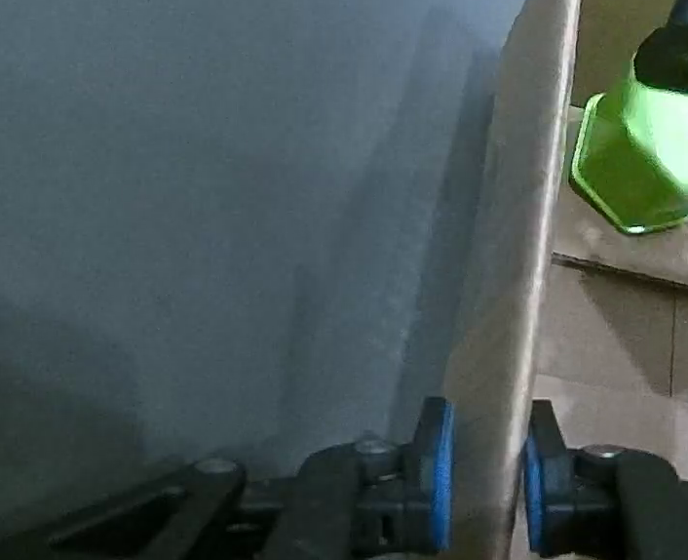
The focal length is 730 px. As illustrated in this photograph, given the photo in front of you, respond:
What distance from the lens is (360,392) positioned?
23.3cm

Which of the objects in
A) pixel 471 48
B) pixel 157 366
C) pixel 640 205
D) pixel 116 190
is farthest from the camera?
pixel 471 48

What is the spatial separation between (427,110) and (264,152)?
0.365 feet

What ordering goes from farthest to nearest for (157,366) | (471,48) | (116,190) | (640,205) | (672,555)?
(471,48)
(640,205)
(157,366)
(116,190)
(672,555)

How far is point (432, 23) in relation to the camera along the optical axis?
26.9cm

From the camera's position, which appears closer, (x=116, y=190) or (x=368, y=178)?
(x=116, y=190)

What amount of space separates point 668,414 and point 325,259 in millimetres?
119

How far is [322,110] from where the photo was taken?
0.195 m

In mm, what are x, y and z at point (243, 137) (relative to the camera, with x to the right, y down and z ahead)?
(-22, -30, 158)

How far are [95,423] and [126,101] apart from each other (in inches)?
2.15

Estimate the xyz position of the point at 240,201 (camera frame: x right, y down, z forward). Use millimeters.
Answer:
(-23, -17, 162)

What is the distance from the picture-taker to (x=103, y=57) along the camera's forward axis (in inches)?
4.21

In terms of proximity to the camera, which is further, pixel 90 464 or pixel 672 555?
pixel 90 464

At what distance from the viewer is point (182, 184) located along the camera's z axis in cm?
13.9

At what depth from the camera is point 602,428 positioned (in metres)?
0.216

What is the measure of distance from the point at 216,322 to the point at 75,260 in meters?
0.055

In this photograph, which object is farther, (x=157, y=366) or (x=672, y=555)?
(x=157, y=366)

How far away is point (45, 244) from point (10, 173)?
0.014 m

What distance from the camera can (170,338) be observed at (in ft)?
0.477

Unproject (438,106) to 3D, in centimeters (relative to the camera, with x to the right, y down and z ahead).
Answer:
(3.4, -6.4, 26.8)

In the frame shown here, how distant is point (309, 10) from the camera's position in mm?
173

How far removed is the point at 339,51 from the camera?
0.645 ft

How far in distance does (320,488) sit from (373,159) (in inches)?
6.27
